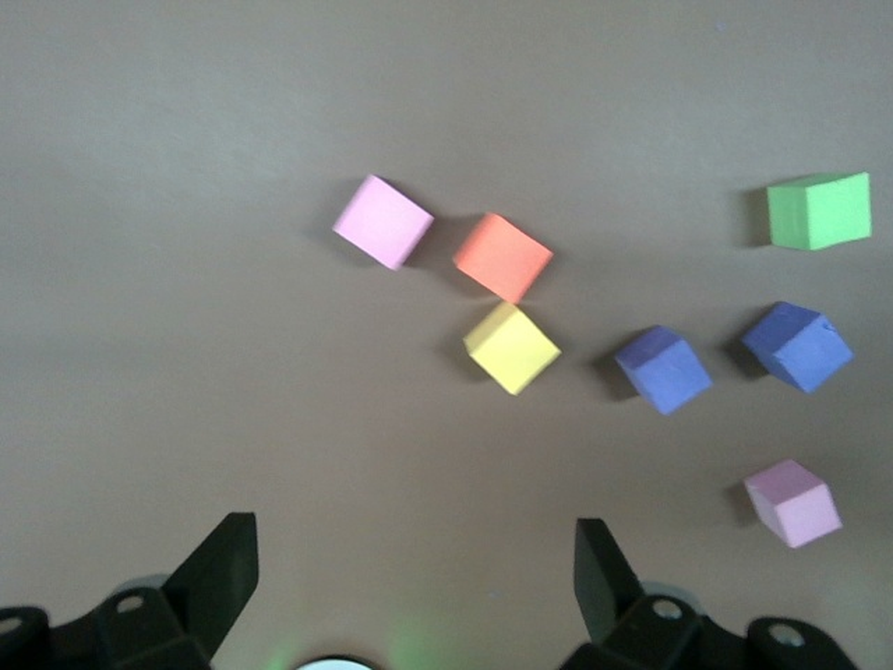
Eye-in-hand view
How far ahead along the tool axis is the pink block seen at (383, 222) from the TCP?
Approximately 0.33 m.
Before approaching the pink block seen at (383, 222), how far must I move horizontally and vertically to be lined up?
Left: 0.05 m and up: 0.14 m.
